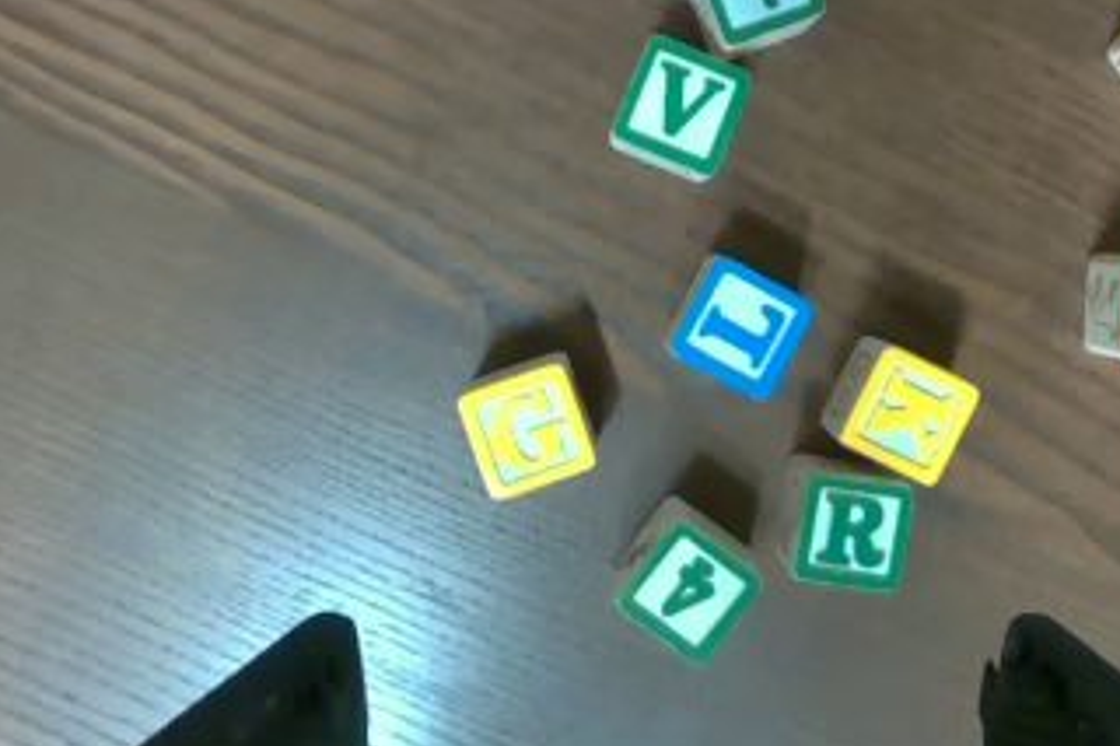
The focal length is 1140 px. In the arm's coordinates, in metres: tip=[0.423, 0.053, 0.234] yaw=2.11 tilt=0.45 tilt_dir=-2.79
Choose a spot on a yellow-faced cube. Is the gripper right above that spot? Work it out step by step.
Yellow-faced cube: pixel (523, 415)
Going straight down, the gripper lands at: (588, 383)
Gap right in the image ≈ -0.018 m
Gap up in the image ≈ -0.005 m
Image right, in the arm's axes = (cos(yaw), sin(yaw)) = (cos(2.11), sin(2.11)) = (-0.513, 0.858)
Image up, in the arm's axes = (-sin(yaw), cos(yaw)) = (-0.858, -0.513)
Move = gap right × image right + gap up × image up = -0.018 × (-0.513, 0.858) + (-0.005) × (-0.858, -0.513) = (0.014, -0.013) m
Target = tip + move = (0.423, 0.053) + (0.014, -0.013) = (0.437, 0.040) m
Length of the move = √(0.014² + (-0.013)²) = 0.019 m
Lined up (within 0.02 m)? 0.019 < 0.02, so yes
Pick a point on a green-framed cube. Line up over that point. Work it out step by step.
Green-framed cube: pixel (684, 103)
Going straight down, the gripper lands at: (588, 383)
Gap right in the image ≈ 0.023 m
Gap up in the image ≈ 0.078 m
Image right, in the arm's axes = (cos(yaw), sin(yaw)) = (cos(2.11), sin(2.11)) = (-0.513, 0.858)
Image up, in the arm's axes = (-sin(yaw), cos(yaw)) = (-0.858, -0.513)
Move = gap right × image right + gap up × image up = 0.023 × (-0.513, 0.858) + 0.078 × (-0.858, -0.513) = (-0.079, -0.020) m
Target = tip + move = (0.423, 0.053) + (-0.079, -0.020) = (0.344, 0.033) m
Length of the move = √((-0.079)² + (-0.020)²) = 0.081 m
Lined up before the move (within 0.02 m)? 0.081 ≥ 0.02, so no
